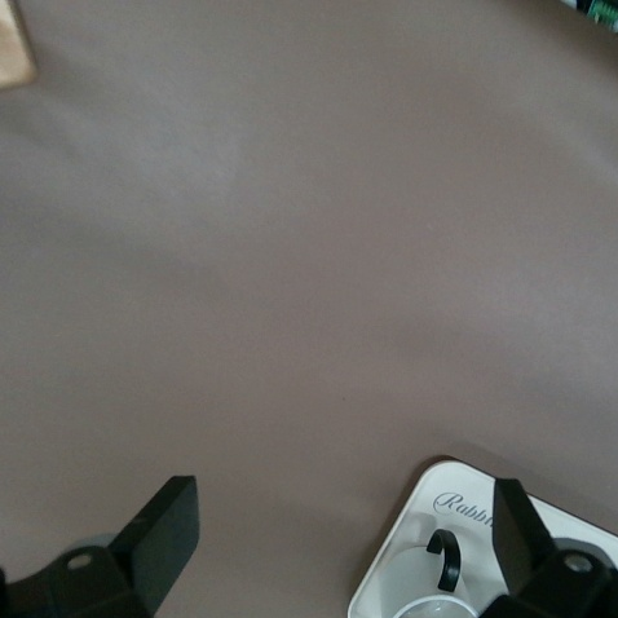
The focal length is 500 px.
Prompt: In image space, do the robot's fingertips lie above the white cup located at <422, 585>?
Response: Yes.

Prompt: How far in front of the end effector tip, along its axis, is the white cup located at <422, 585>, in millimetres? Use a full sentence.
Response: Measured along the approach axis, the fingertips are short of the white cup located at <422, 585> by 277 millimetres.

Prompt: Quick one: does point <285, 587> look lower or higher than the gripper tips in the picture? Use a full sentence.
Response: In the picture, point <285, 587> appears lower than the gripper tips.

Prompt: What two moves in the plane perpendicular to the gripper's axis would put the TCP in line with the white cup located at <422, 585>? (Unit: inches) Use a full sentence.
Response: To center the white cup located at <422, 585> on the tool axis, the gripper moves 2 inches to the right and 8 inches down.

